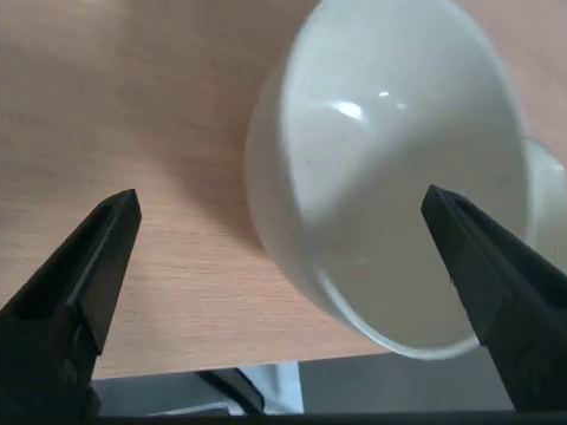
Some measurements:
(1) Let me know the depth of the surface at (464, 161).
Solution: The z-distance from the camera to the surface at (464, 161) is 19.8 centimeters.
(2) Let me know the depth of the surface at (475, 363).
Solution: The z-distance from the camera to the surface at (475, 363) is 57.0 centimeters.
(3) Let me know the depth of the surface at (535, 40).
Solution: The z-distance from the camera to the surface at (535, 40) is 40.2 centimeters.
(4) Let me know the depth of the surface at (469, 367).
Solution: The z-distance from the camera to the surface at (469, 367) is 57.8 centimeters.
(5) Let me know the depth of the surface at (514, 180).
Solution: The z-distance from the camera to the surface at (514, 180) is 18.9 centimeters.
